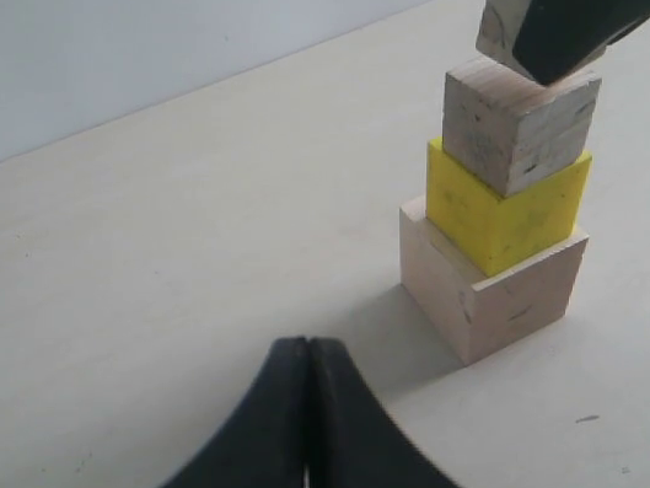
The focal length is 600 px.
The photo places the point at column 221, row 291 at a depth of 456 mm.
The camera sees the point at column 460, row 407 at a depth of 378 mm.
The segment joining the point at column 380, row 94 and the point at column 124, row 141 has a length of 260 mm.
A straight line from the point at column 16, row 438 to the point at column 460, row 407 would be 282 mm long.
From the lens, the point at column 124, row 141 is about 594 mm away.
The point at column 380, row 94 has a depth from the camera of 608 mm.
